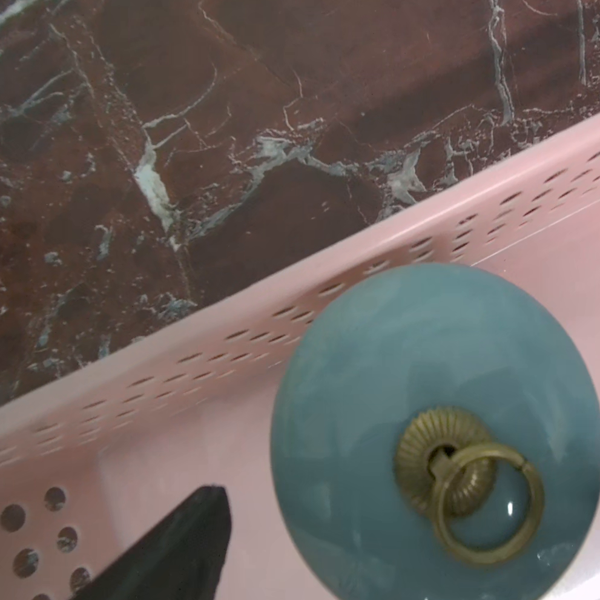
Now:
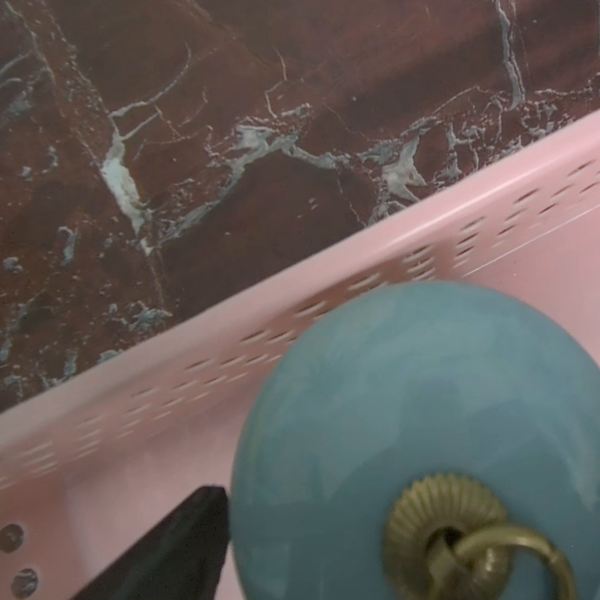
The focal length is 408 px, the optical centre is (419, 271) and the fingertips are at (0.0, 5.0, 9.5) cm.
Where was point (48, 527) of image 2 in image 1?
[84, 493]
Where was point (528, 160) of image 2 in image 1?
[512, 168]
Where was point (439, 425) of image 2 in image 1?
[439, 373]
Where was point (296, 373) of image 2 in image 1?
[316, 348]
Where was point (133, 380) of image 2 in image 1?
[178, 348]
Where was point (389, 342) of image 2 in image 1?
[398, 310]
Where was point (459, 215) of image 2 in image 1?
[455, 212]
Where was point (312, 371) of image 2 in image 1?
[330, 345]
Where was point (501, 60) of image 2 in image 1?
[493, 83]
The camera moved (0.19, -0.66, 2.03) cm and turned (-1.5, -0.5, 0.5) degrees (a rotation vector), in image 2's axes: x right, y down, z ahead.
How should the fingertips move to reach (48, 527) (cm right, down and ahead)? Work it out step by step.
In image 1: (84, 493)
Lens distortion: small
With the camera's turn undone = (84, 493) rotated by (1.5, 0.5, -0.5) degrees = (96, 481)
Shift in x = 96 - 48 = 48 px
Pixels from centre = 96 - 419 = -323 px
Depth = (focal length × move right - pixels from centre × move ahead) / shift = (408 × 0.19 - (-323) × 2.03) / 48 = (77.52 - (-655.69)) / 48 = 733.21 / 48 = 15.3 cm
Right of the camera ≈ -14.0 cm
Down from the camera ≈ 9.1 cm
From the fingertips = (right, down, depth) - fingertips = (-14.0, 9.1, 15.3) - (0.0, 5.0, 9.5) = (-14.0, 4.1, 5.8) cm
Would the fingertips close on that exact spot? no
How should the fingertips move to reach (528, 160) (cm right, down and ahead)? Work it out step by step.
In image 1: (512, 168)
Lens distortion: small
With the camera's turn undone = (512, 168) rotated by (1.5, 0.5, -0.5) degrees = (515, 156)
Shift in x = 515 - 528 = -13 px
Pixels from centre = 515 - 419 = 96 px
Depth = (focal length × move right - pixels from centre × move ahead) / shift = (408 × 0.19 - 96 × 2.03) / (-13) = (77.52 - 194.88) / (-13) = -117.36 / (-13) = 9.0 cm
Right of the camera ≈ 2.4 cm
Down from the camera ≈ -2.3 cm
From the fingertips = (right, down, depth) - fingertips = (2.4, -2.3, 9.0) - (0.0, 5.0, 9.5) = (2.4, -7.3, -0.5) cm
Would the fingertips close on that exact spot? no
